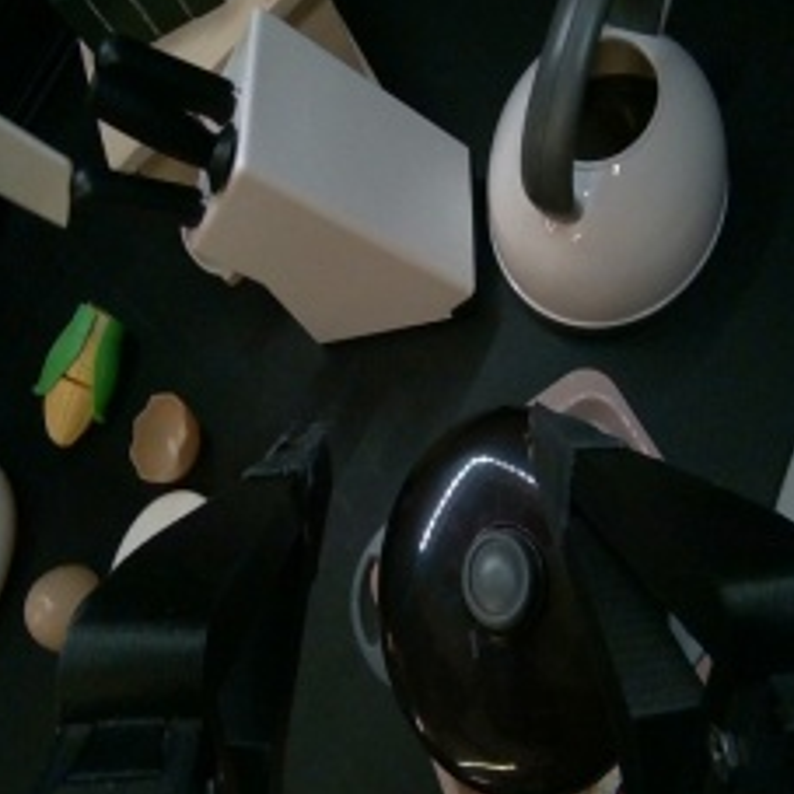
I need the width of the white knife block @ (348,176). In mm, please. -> 126
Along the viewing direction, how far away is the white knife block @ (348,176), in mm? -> 255
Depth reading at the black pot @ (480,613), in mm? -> 192
